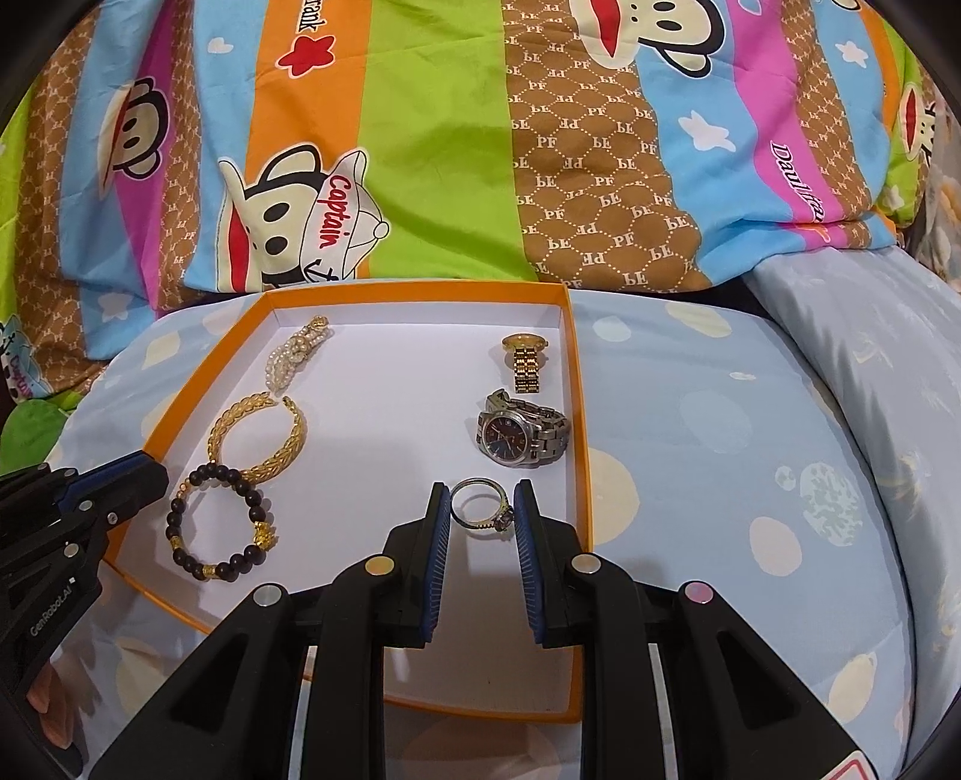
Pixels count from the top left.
In terms of distance to the camera, between the dark dial and the gold watch the larger belongs to the gold watch.
A grasp on the dark dial requires a jaw opening of about 19 mm.
The distance from the camera to the striped cartoon blanket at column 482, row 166 comes out to 287 mm.
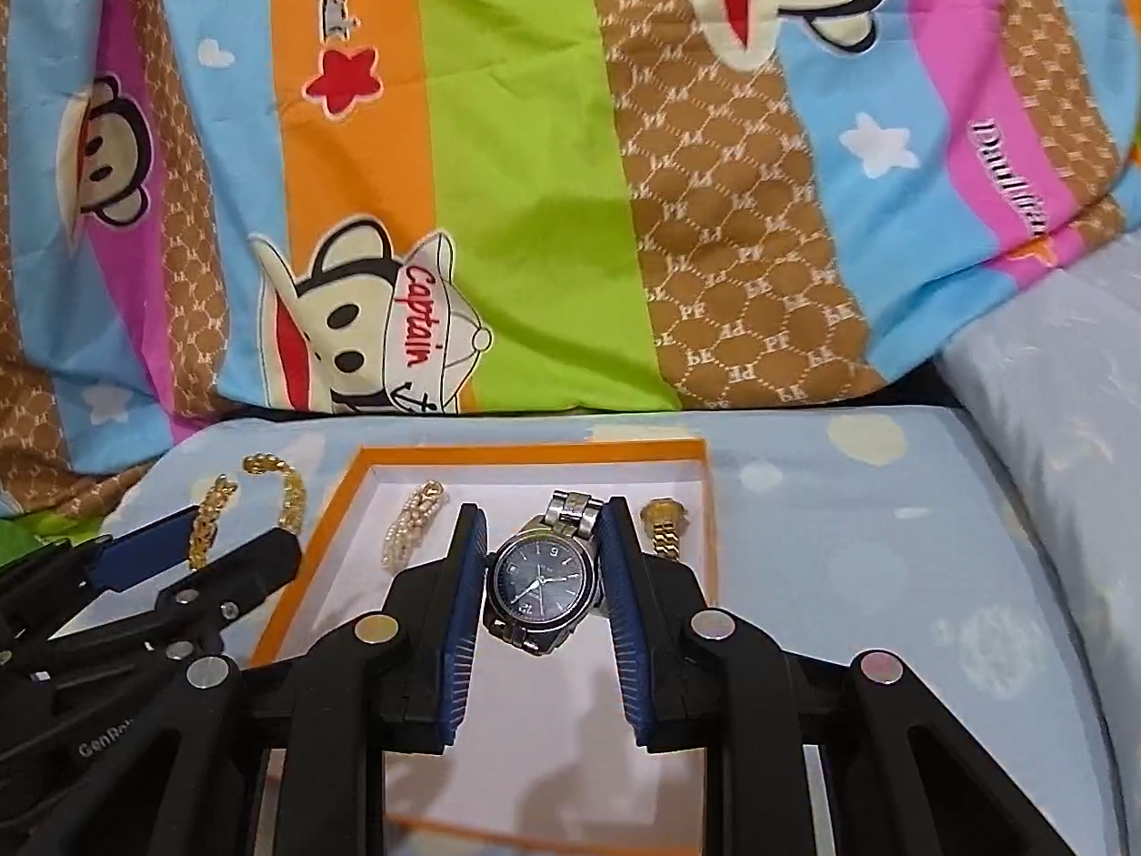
A grasp on the silver watch requires a jaw opening of about 24 mm.
The distance from the camera to the silver watch comes out to 116 mm.
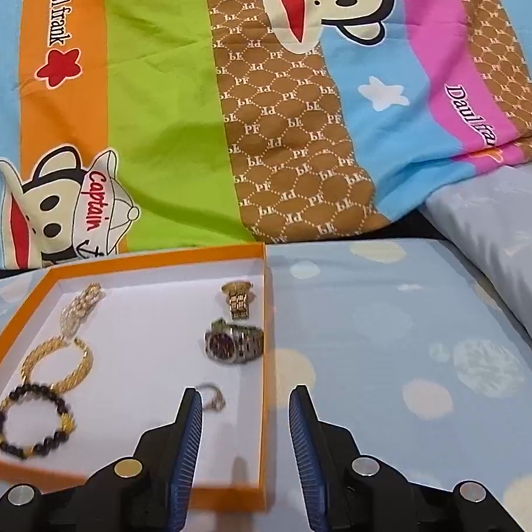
A grasp on the watch at column 228, row 343 requires a jaw opening of about 26 mm.
The distance from the camera to the striped cartoon blanket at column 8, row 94 comes out to 360 mm.
